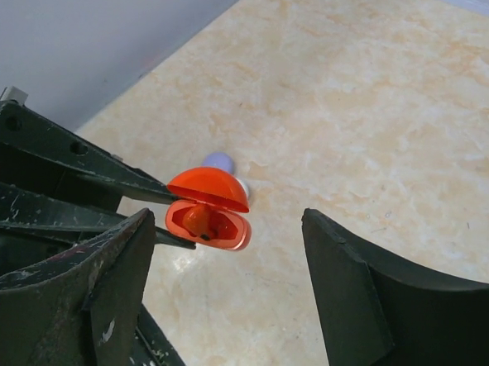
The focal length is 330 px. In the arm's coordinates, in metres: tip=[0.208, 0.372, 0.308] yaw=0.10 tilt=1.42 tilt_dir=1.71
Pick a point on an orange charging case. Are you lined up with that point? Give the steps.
Orange charging case: at (204, 219)
Spot straight below the gripper: (240, 232)
Gap right in the image ≈ -0.019 m
Gap up in the image ≈ 0.007 m
Image right, in the arm's axes = (cos(yaw), sin(yaw)) = (cos(0.10), sin(0.10)) = (0.995, 0.100)
Image up, in the arm's axes = (-sin(yaw), cos(yaw)) = (-0.100, 0.995)
Move = gap right × image right + gap up × image up = -0.019 × (0.995, 0.100) + 0.007 × (-0.100, 0.995) = (-0.020, 0.005) m
Target = tip + move = (0.208, 0.372) + (-0.020, 0.005) = (0.188, 0.377) m
Length of the move = √((-0.020)² + 0.005²) = 0.021 m
Lined up (within 0.02 m)? 0.021 ≥ 0.02, so no
